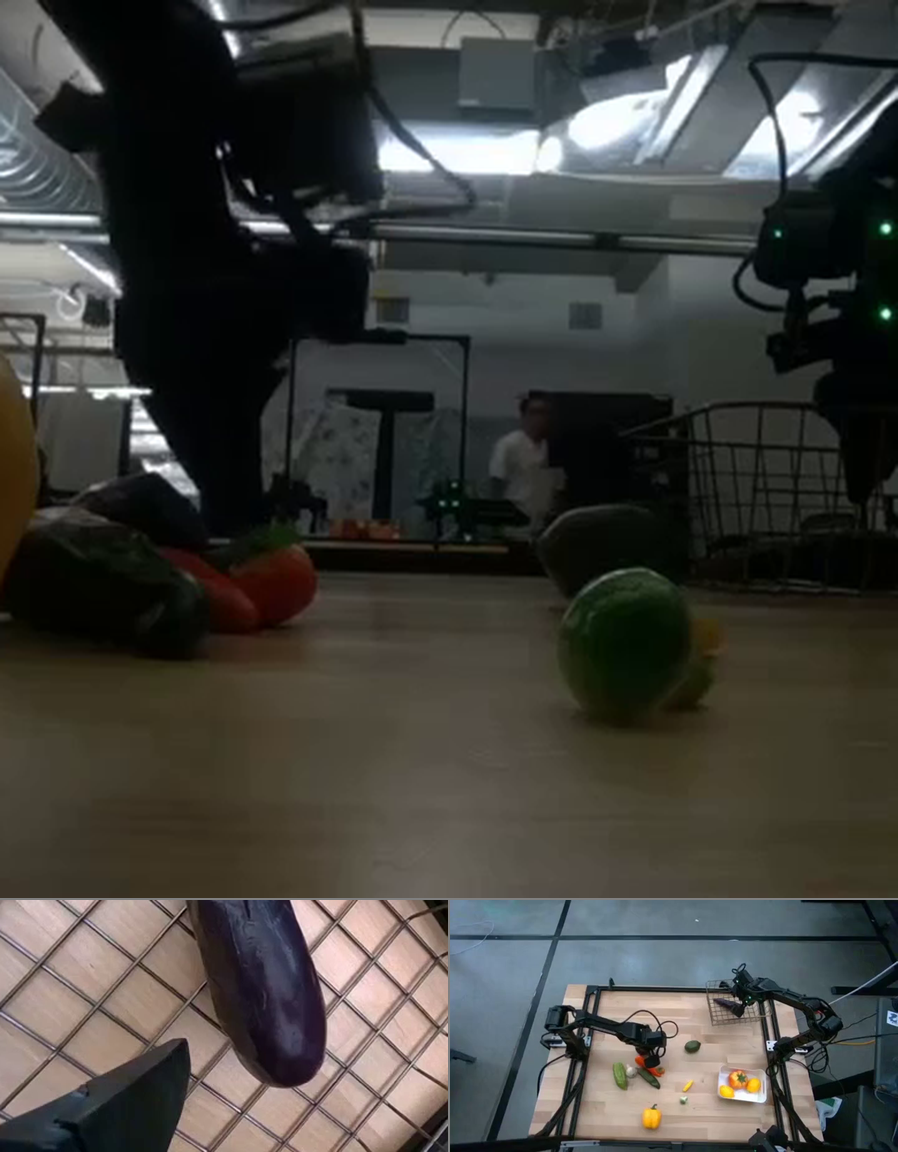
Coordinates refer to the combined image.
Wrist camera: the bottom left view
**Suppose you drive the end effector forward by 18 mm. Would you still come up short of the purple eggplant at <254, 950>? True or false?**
True.

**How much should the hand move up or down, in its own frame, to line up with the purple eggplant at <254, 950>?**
Up by 23 mm.

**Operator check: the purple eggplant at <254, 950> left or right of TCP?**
Left.

